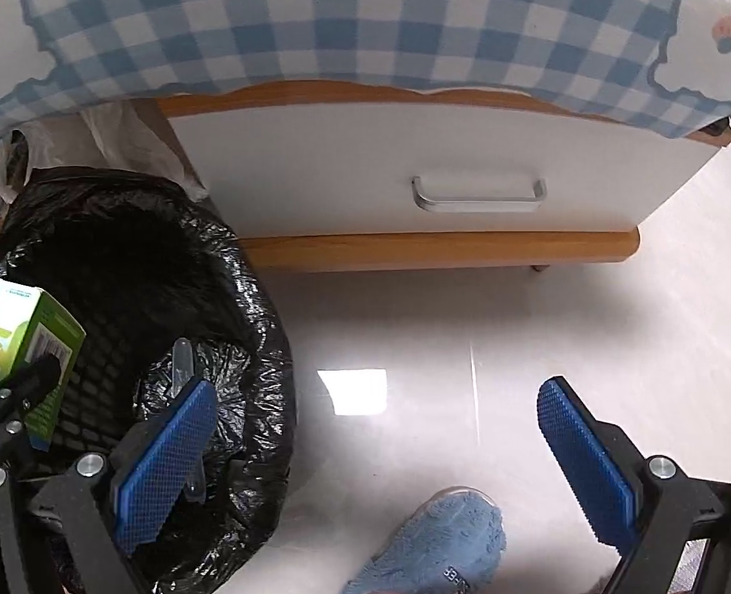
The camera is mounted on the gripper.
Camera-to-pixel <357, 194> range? 0.283 m
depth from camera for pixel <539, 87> 0.138 m
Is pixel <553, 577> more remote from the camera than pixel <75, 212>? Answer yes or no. Yes
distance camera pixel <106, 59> 0.112 m
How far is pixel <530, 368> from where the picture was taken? 0.476 m
